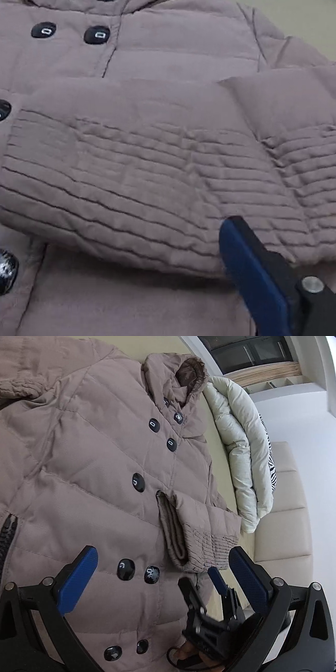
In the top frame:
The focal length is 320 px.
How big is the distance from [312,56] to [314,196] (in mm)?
206

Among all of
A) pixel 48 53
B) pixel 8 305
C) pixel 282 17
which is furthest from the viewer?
pixel 282 17

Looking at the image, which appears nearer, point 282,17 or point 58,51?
point 58,51

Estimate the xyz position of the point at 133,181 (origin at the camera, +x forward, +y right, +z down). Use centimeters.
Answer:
(13.7, -1.5, 0.6)

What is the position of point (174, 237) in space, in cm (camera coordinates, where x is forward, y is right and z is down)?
(13.0, 0.3, 2.9)

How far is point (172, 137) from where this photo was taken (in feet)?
0.52

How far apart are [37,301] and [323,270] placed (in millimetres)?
141

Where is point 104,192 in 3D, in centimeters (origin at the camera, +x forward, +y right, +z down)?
(12.9, -2.6, 1.0)

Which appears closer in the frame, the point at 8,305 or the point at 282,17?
the point at 8,305

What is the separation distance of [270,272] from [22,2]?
1.187ft

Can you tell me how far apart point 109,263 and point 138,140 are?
5.9 cm

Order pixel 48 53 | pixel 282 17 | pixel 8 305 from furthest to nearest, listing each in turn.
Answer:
1. pixel 282 17
2. pixel 48 53
3. pixel 8 305

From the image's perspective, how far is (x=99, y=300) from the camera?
5.02 inches

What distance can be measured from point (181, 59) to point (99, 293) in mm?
195

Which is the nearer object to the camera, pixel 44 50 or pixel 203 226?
pixel 203 226

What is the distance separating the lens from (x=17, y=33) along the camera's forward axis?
26.0cm

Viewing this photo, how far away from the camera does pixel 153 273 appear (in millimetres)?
138

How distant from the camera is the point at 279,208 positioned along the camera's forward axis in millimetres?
144

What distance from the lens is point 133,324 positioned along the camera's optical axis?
12.2 cm

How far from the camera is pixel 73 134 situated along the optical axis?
0.461ft

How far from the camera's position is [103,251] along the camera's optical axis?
0.12 meters

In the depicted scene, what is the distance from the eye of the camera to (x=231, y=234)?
4.35 inches

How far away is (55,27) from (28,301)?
9.94 inches
